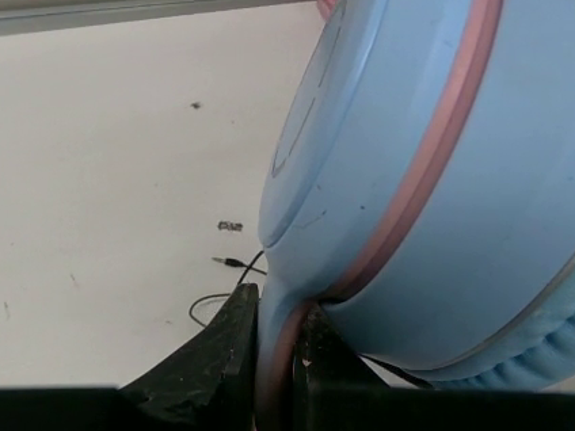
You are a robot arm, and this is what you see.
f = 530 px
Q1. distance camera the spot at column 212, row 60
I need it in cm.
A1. ~71.3 centimeters

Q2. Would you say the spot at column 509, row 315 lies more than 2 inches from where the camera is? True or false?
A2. true

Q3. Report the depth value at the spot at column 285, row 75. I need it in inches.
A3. ~29.1 inches

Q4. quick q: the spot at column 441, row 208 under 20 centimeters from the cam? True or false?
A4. true

